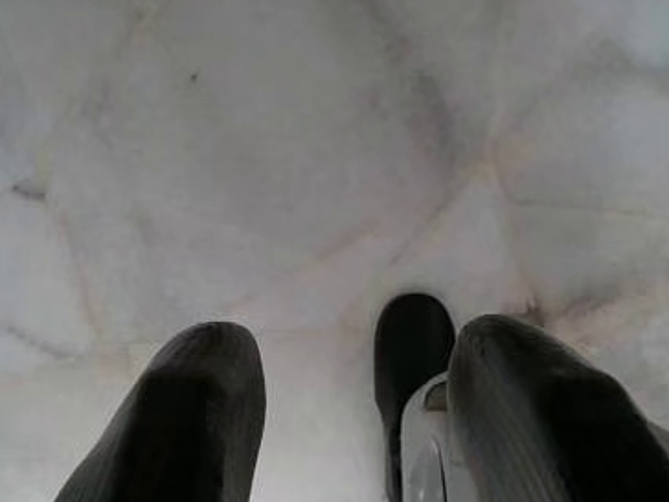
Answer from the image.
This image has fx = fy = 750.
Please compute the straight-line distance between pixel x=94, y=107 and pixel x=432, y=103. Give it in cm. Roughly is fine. 31
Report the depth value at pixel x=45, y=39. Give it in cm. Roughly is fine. 69
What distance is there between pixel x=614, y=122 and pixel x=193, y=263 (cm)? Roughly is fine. 39
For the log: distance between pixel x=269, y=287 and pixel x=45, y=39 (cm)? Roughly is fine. 31
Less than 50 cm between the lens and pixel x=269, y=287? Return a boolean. False
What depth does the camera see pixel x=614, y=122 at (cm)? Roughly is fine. 67
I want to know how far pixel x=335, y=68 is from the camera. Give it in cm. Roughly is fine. 68
